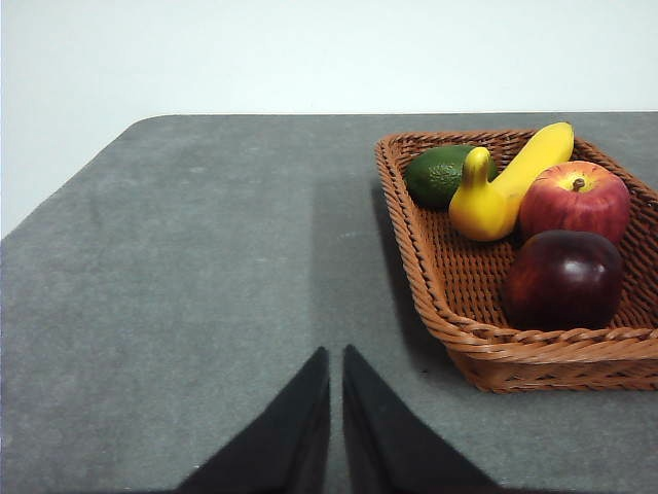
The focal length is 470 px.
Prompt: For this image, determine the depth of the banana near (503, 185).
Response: I'd estimate 0.358 m.

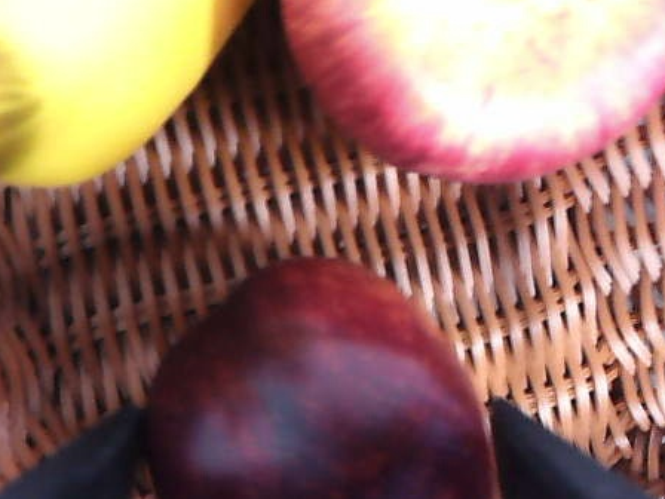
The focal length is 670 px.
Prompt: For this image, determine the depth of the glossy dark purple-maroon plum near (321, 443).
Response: I'd estimate 0.095 m.

